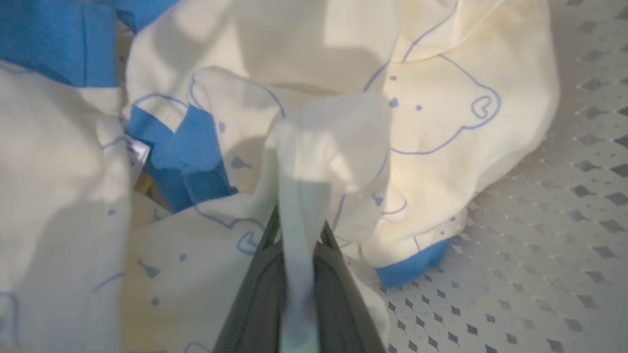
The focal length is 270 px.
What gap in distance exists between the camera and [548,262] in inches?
4.86

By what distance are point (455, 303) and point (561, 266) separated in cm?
5.9

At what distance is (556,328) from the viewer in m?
0.115

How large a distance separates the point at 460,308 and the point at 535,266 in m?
0.046

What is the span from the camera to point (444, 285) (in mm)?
170

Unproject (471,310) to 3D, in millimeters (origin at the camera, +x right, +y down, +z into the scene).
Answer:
(87, 74, 150)

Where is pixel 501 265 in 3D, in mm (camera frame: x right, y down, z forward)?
(99, 47, 145)

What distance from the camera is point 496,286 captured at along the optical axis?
0.143 meters

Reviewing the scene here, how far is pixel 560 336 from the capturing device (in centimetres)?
11.4

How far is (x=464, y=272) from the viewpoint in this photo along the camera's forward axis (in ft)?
0.532

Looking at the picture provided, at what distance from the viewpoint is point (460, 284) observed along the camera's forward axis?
6.35 inches

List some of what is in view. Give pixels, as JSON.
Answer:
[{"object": "clothes", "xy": [445, 118]}]

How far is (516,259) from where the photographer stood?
13.8cm
